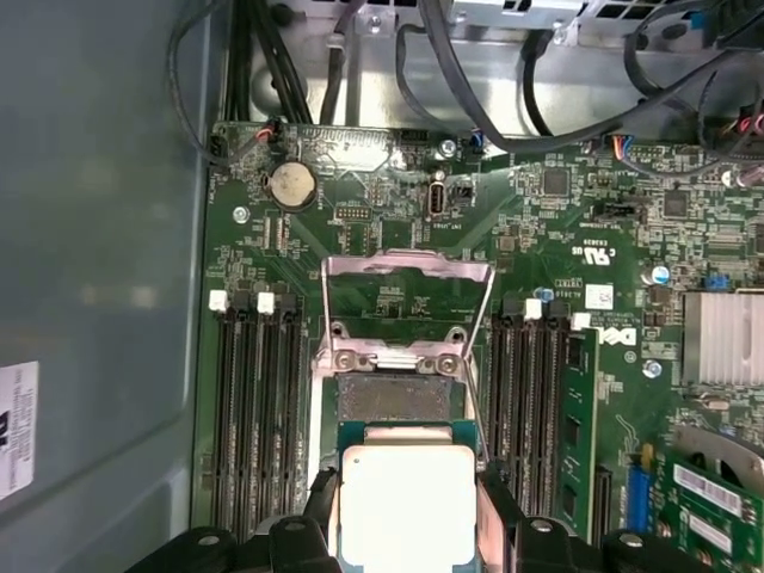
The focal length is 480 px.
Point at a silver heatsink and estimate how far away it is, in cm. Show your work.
Position in the image: (722, 321)
Opposite edges: (723, 294), (723, 383)
Size in the image = 383 − 294 = 89 px
Actual size ≈ 4.1 cm
Distance = focal length × actual size ÷ size in the image = 480 × 4.1 ÷ 89 = 22.1 cm
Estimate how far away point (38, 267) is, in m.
0.110
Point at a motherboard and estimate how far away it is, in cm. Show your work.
Position in the image: (585, 275)
Opposite edges: (200, 328), (755, 351)
Size in the image = √((755 − 200)² + (351 − 328)²) = 555 px
Actual size ≈ 25.3 cm
Distance = focal length × actual size ÷ size in the image = 480 × 25.3 ÷ 555 = 21.9 cm
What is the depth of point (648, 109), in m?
0.209
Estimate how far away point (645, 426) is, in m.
0.221
